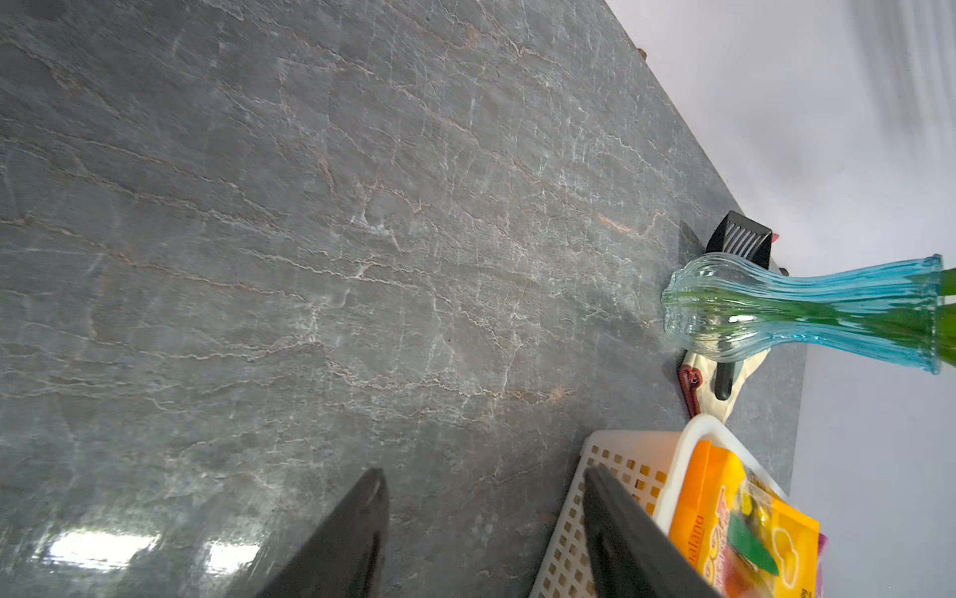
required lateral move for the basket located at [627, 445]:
Right.
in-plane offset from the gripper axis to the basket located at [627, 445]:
0.116 m to the right and 0.134 m down.
